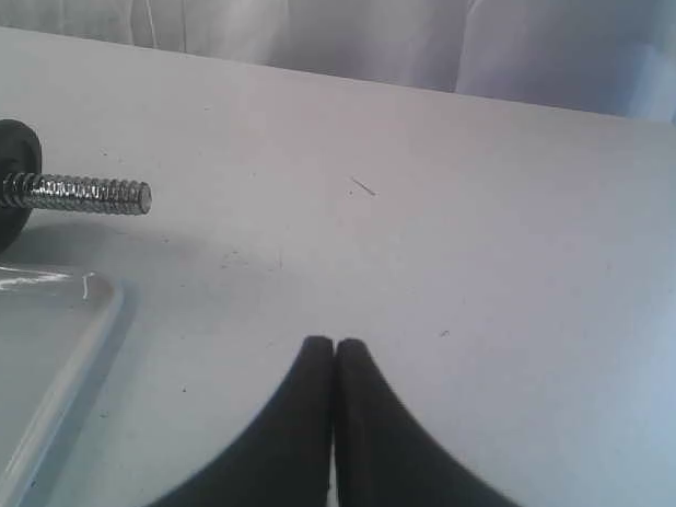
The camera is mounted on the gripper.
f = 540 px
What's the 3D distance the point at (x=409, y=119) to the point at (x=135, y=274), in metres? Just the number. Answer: 0.339
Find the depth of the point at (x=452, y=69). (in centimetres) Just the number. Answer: 66.4
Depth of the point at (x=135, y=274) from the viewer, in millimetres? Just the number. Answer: 378
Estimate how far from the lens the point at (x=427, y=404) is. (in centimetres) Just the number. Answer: 7.8
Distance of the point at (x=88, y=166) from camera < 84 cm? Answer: Yes
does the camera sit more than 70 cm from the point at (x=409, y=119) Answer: No
